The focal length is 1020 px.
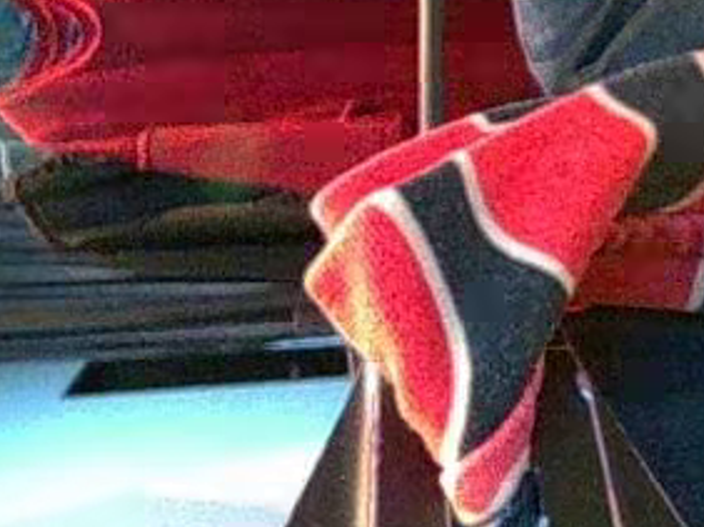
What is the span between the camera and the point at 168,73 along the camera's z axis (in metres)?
0.803

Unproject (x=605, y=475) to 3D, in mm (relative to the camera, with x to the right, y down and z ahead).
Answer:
(19, 16, 77)

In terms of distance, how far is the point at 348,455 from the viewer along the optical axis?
0.080 meters

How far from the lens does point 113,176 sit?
0.805 meters

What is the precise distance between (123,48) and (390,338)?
2.555ft

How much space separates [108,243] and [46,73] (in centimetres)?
14.8

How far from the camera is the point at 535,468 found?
0.080 metres

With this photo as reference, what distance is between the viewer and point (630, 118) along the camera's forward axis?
0.283ft

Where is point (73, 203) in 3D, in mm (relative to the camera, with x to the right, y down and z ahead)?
(-219, -49, 810)

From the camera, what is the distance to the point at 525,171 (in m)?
0.082

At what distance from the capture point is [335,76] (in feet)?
2.601

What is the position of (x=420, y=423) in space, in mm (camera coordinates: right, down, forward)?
(5, 12, 80)

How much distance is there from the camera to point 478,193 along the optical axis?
0.080m

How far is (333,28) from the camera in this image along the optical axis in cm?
79.7

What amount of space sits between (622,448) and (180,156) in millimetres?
716
